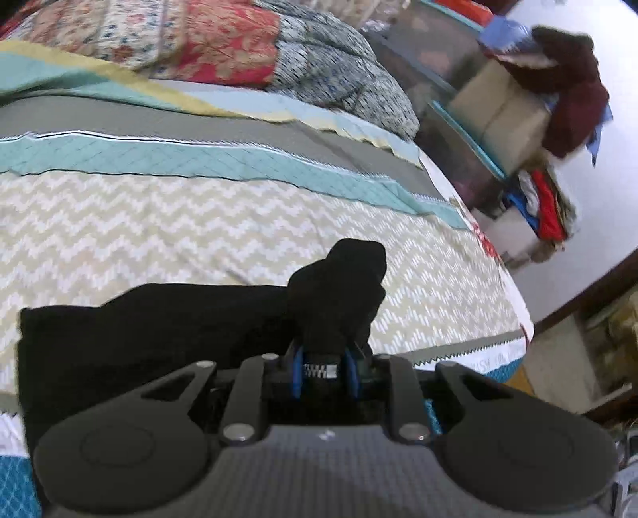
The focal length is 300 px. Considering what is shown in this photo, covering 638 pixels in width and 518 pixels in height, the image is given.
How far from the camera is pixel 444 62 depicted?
31.75 inches

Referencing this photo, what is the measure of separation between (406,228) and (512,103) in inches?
22.84

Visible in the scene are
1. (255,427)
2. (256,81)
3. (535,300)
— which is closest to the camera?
(255,427)

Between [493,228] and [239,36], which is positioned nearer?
[239,36]

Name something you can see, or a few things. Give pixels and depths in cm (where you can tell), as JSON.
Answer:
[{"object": "black pants", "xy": [151, 330]}, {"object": "chevron bedspread", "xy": [167, 222], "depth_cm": 28.9}]

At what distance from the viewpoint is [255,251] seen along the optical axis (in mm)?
321

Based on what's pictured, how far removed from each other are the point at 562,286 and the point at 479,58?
1160 millimetres

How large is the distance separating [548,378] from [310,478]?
1.80 metres

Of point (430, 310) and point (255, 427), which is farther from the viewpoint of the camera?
point (430, 310)

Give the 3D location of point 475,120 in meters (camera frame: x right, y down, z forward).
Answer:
(0.456, -0.467, 0.739)

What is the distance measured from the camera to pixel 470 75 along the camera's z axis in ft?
2.44

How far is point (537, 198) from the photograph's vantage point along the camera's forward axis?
64.2 centimetres

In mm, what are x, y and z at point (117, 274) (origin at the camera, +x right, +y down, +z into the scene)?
(-198, 1, 230)

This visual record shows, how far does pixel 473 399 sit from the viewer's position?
0.217 ft

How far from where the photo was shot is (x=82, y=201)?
0.790 ft

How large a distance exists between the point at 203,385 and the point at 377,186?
1.727 feet

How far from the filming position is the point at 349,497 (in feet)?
0.13

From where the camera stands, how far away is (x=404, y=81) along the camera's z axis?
0.91 m
